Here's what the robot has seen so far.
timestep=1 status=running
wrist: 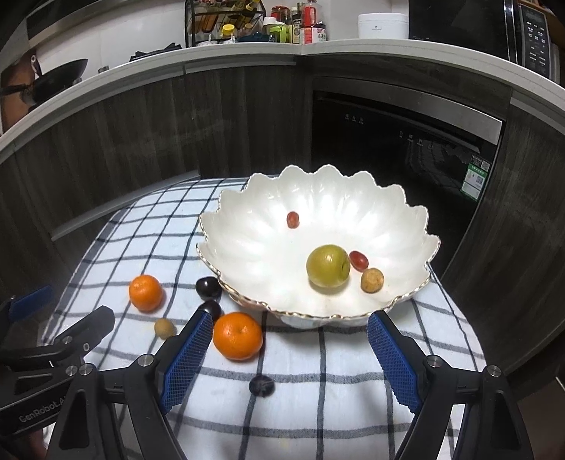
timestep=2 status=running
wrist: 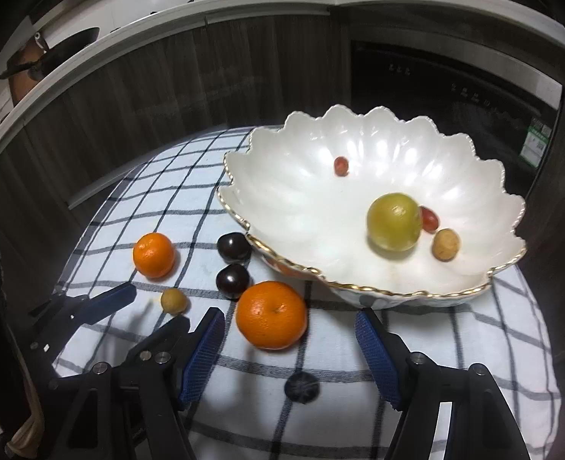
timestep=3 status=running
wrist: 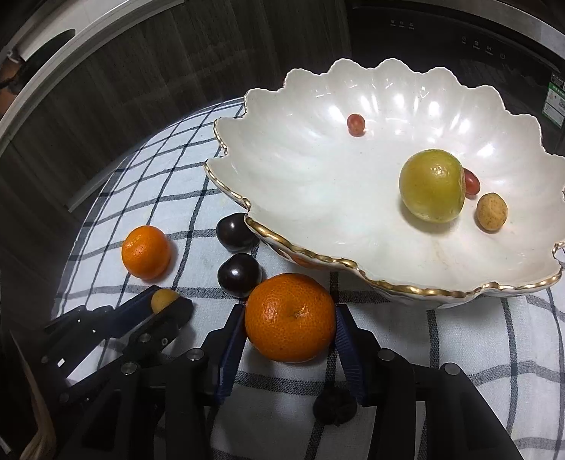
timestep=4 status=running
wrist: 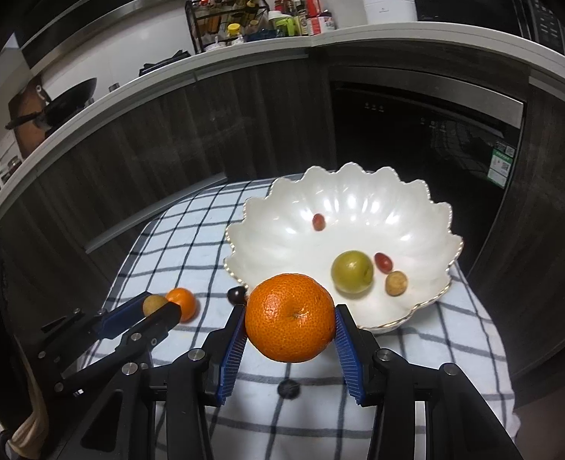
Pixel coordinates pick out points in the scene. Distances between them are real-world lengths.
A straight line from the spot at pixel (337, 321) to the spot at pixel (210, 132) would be 676 mm long.
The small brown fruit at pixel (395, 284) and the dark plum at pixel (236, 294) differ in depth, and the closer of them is the small brown fruit.
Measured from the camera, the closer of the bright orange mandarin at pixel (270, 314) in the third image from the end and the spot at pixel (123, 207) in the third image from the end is the bright orange mandarin at pixel (270, 314) in the third image from the end.
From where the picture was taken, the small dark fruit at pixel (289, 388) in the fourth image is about 181 mm away.
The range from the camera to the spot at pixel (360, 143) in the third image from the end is 287 mm.
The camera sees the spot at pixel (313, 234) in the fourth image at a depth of 346 mm.
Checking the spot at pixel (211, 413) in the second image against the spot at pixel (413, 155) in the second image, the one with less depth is the spot at pixel (211, 413) in the second image.
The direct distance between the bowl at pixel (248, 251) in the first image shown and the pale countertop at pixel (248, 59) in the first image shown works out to 606 mm.
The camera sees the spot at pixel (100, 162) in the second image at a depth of 507 mm.
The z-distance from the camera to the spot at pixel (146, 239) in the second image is 195 mm.
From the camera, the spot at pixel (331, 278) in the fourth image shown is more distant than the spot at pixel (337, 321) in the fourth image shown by 149 mm.
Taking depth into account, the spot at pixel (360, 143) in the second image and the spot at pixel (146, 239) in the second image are 278 mm apart.
